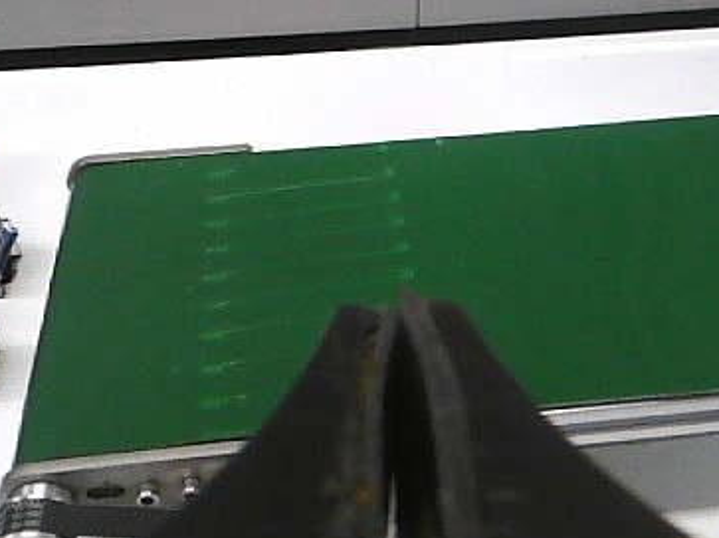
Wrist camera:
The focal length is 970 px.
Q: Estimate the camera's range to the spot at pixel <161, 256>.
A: Approximately 38.7 cm.
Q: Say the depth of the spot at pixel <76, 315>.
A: Approximately 36.6 cm.
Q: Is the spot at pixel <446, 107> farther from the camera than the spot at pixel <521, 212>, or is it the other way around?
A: The spot at pixel <446, 107>.
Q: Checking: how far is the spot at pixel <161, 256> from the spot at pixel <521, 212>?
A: Approximately 14.6 cm.
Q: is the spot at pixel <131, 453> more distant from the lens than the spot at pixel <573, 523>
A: Yes.
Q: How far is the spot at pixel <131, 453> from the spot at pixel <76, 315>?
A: Approximately 6.6 cm.
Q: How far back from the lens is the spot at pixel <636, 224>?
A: Approximately 39.2 cm.
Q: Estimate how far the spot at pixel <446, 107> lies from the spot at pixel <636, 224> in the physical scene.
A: Approximately 19.5 cm.
